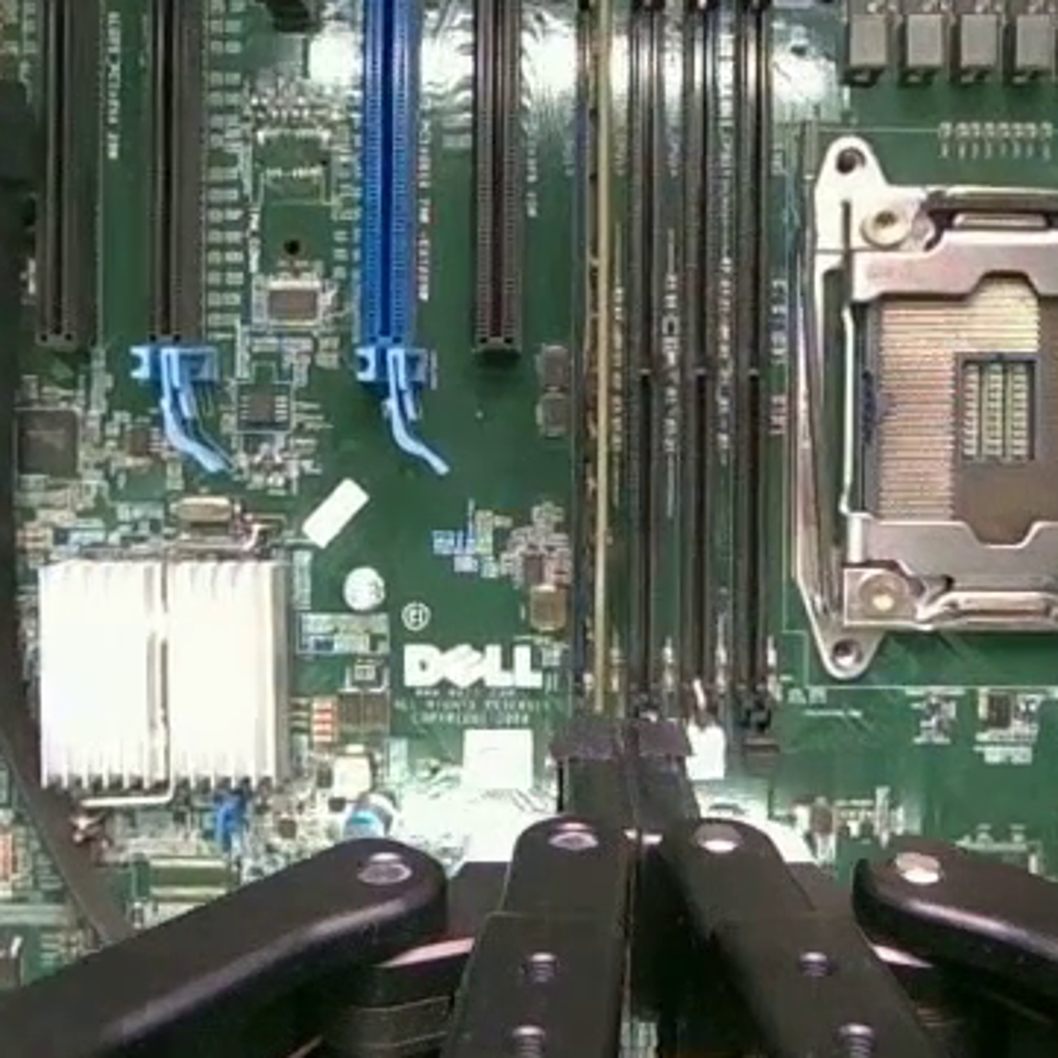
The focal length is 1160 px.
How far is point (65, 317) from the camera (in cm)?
21.4
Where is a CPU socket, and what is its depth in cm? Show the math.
Location: (994, 338)
Endpoints: (994, 189), (994, 628)
Apparent size = 628 - 189 = 439 px
True size ≈ 8.4 cm
Distance = focal length * true size / apparent size = 1160 * 8.4 / 439 = 22.2 cm
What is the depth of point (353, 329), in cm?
22.4
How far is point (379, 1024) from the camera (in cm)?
9.4
